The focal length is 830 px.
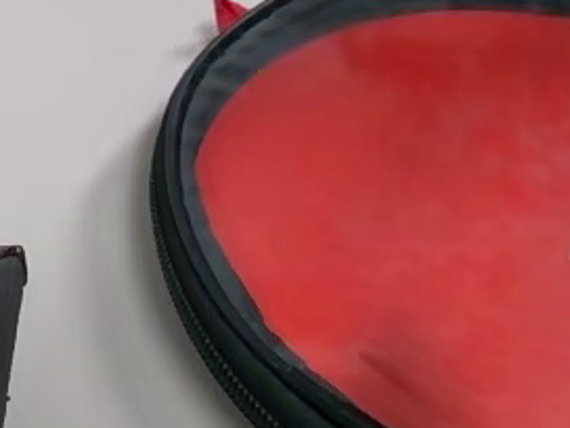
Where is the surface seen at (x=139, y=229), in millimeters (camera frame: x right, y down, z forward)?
(-30, 3, 172)

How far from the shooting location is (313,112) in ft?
0.627

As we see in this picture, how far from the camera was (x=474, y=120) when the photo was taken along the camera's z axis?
195 mm

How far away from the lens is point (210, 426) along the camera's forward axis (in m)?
0.142

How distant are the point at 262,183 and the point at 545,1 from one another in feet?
0.339

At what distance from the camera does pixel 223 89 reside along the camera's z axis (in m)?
0.192

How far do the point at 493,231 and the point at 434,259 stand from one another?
1.6 centimetres

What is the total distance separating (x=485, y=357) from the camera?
5.80 inches

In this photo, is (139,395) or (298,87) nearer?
(139,395)

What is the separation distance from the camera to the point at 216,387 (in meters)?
0.147

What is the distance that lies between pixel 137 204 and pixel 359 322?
0.058m

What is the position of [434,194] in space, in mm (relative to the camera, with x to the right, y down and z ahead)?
(32, -4, 179)

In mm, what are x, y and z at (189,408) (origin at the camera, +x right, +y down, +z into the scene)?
(-16, 33, 144)

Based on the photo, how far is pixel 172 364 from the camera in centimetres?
14.9

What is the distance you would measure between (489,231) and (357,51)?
61 mm

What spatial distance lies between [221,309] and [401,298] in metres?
0.035

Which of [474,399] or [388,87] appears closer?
[474,399]

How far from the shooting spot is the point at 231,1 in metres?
0.228

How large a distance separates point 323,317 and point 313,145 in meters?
0.051

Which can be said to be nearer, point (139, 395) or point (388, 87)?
point (139, 395)

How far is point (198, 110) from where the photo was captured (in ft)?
0.602
